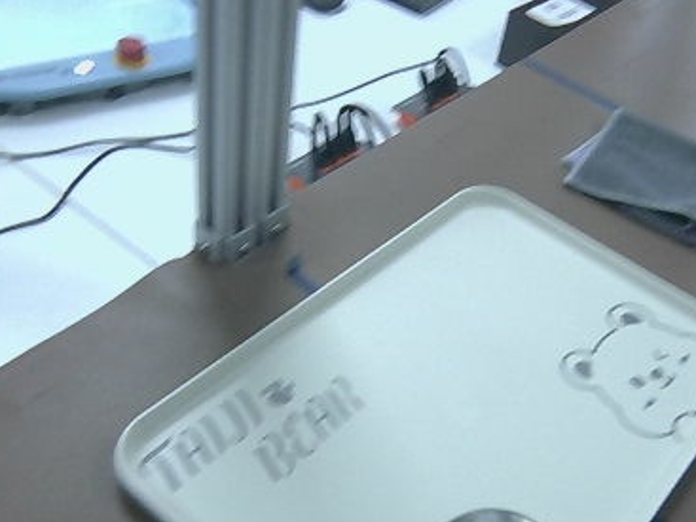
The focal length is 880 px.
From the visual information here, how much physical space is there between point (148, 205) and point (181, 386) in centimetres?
33.8

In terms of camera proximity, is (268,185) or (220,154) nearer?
(220,154)

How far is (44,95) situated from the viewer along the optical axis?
933 millimetres

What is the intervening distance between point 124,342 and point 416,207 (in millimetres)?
259

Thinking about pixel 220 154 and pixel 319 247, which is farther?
pixel 319 247

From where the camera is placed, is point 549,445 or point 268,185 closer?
point 549,445

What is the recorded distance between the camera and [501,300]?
2.102 ft

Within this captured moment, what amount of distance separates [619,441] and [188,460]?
0.269 m

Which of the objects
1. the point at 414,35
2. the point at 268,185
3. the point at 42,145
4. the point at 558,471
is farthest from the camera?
the point at 414,35

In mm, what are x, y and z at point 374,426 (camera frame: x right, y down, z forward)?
(16, 103, 545)

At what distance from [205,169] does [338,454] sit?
0.695ft

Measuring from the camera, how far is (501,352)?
602 millimetres

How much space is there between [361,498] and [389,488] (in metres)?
0.018

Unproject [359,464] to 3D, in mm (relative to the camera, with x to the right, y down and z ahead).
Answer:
(7, 121, 522)

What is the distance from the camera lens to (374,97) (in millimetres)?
1013

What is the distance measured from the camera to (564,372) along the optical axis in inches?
23.29

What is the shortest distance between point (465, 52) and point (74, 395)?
74.7cm

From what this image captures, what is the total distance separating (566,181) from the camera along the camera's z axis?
76.2 centimetres

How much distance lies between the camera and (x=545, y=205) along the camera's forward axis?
73.7 centimetres

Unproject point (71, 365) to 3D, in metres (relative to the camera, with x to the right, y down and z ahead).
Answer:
(-0.171, 0.065, 0.562)

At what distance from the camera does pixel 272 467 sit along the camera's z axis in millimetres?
515

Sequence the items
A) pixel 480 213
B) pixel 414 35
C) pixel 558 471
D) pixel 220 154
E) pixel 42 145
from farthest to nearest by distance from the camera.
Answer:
pixel 414 35 > pixel 42 145 > pixel 480 213 > pixel 220 154 > pixel 558 471

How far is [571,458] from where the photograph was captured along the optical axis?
1.760 feet
